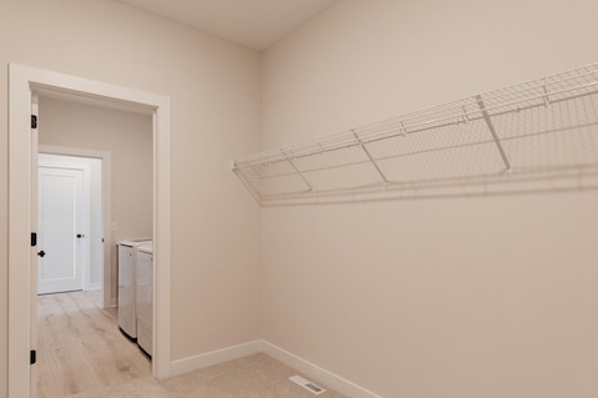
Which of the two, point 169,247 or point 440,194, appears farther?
point 169,247

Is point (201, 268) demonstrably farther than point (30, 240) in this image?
Yes

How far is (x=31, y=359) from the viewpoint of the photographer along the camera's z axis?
7.05 feet

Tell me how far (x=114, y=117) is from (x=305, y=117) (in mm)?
3434

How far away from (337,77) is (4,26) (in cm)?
197

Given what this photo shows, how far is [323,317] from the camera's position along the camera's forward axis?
8.30 ft

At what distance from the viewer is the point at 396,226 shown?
6.78ft

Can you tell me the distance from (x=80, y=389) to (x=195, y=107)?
2.16 metres

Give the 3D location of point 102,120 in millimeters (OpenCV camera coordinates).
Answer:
(-2590, -1031, 4905)

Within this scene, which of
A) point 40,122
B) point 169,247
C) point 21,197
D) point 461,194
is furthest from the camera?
point 40,122

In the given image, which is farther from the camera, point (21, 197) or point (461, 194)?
point (21, 197)

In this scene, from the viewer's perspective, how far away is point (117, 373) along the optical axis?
271cm

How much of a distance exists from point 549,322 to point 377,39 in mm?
1752

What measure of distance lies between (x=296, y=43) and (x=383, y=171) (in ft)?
4.52

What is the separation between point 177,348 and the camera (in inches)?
105

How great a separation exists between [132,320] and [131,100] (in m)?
2.13

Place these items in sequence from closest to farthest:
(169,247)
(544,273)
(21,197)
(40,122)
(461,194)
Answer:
(544,273)
(461,194)
(21,197)
(169,247)
(40,122)

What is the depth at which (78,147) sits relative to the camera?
4.68m

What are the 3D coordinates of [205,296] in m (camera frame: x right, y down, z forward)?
(-0.73, 0.77, 2.82)

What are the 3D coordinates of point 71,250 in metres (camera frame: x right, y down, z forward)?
(-3.69, 0.84, 5.92)

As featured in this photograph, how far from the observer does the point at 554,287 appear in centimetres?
144

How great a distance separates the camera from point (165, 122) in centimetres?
268

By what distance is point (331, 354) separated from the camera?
2.45m
